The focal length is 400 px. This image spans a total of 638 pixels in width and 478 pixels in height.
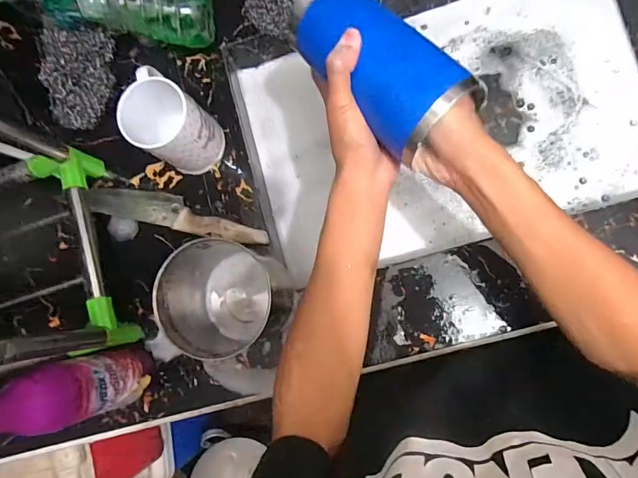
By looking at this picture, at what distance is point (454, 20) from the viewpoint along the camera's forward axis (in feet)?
1.889

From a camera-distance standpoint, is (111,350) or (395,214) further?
(395,214)

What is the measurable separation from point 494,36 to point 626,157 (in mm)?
245

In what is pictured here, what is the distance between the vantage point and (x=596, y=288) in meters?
0.295

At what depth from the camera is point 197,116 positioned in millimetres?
492

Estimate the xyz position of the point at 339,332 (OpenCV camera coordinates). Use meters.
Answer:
(0.019, 0.081, 0.344)

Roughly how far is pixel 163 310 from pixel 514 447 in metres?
0.354

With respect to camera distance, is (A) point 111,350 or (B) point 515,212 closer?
(B) point 515,212

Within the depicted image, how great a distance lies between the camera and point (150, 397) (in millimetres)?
538

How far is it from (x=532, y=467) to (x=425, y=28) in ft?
1.865

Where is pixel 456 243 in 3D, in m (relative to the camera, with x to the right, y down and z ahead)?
(0.191, 0.007, 0.544)

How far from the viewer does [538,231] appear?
12.22 inches

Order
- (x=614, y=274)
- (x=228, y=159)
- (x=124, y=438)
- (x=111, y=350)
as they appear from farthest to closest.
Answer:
1. (x=124, y=438)
2. (x=228, y=159)
3. (x=111, y=350)
4. (x=614, y=274)

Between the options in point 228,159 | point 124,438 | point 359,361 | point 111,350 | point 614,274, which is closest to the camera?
point 614,274

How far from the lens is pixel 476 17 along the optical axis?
0.571 m

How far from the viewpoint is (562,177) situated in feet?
1.713

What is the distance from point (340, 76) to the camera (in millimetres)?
320

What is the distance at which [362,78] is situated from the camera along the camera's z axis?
0.327 meters

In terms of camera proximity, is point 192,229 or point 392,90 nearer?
point 392,90

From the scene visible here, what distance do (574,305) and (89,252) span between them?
1.634 feet

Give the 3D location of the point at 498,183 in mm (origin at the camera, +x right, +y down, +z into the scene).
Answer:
(145, -45, 317)

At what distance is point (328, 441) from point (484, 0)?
1.980 feet

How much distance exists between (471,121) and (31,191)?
0.599m
